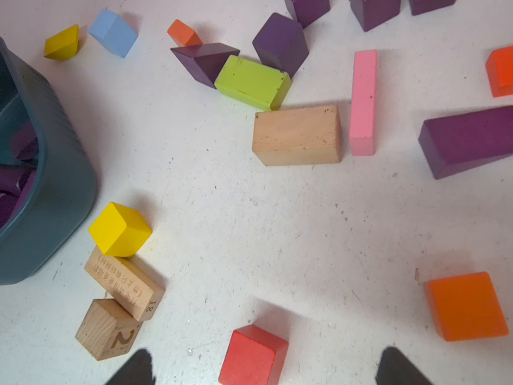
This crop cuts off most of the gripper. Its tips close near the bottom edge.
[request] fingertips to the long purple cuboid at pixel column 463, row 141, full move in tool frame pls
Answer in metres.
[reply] right by 0.120m, up by 0.035m and forward by 0.114m
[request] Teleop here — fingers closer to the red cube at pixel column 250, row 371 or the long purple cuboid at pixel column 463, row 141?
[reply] the red cube
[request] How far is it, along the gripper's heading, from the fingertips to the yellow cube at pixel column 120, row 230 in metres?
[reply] 0.140m
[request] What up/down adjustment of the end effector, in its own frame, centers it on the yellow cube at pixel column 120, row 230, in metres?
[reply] down by 0.043m
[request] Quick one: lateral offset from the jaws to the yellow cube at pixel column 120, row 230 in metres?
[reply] left by 0.117m
